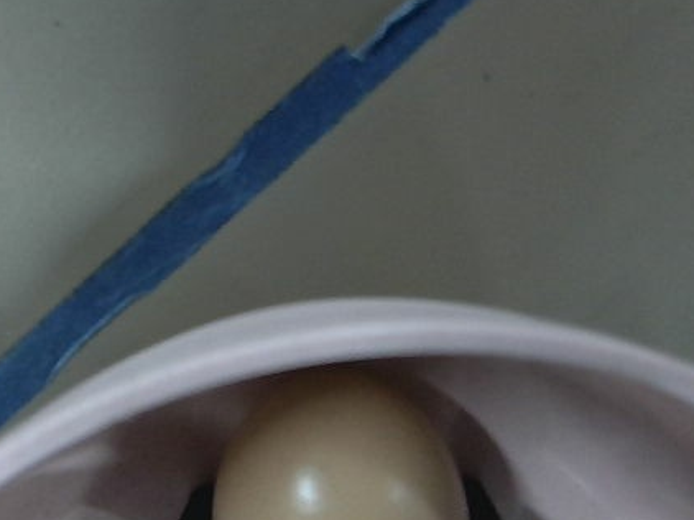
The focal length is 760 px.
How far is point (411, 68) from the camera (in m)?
0.137
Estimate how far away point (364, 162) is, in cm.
14.0
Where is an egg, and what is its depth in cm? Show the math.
Position in the image: (341, 507)
Edges: (214, 507), (464, 507)
Apparent size = 464 - 214 = 250 px
Real size ≈ 4.2 cm
Depth = focal length · real size / apparent size = 760 · 4.2 / 250 = 12.8 cm
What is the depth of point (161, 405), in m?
0.144
